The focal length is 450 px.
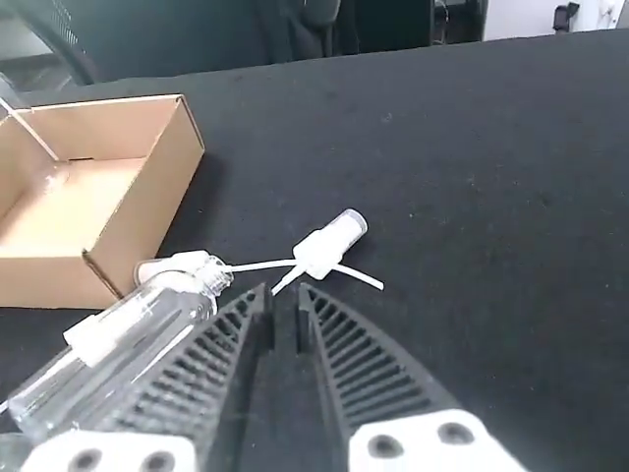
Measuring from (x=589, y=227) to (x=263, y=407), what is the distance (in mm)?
193

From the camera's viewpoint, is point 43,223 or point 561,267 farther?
point 43,223

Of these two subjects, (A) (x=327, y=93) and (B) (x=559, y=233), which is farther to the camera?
(A) (x=327, y=93)

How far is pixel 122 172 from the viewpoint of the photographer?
33.8 cm

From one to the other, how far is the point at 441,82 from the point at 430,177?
105 millimetres

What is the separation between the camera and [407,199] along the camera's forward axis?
0.28 meters

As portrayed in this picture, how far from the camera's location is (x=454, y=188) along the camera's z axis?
0.27 meters

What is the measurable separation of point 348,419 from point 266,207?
0.22 m

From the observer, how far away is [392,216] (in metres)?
0.27

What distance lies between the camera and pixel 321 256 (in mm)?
233

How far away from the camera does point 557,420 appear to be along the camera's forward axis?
0.18 metres

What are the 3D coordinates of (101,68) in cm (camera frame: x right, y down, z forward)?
(-31.5, -25.0, 68.3)

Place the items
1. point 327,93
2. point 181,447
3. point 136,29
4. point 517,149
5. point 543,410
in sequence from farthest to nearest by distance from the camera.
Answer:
point 136,29 > point 327,93 > point 517,149 > point 543,410 > point 181,447

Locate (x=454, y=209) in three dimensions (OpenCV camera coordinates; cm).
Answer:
(8.7, -1.3, 26.3)

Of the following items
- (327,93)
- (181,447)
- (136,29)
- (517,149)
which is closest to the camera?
(181,447)

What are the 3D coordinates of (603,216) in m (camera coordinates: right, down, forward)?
(0.160, -0.008, 0.240)

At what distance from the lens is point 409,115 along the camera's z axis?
0.33 meters

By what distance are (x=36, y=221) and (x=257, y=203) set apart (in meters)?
0.16

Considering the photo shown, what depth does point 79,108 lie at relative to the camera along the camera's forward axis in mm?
315

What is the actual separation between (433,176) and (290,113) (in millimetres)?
131

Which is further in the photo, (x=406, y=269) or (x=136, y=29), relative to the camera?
(x=136, y=29)

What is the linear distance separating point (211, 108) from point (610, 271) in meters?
0.31

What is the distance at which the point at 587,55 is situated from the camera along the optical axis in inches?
13.08
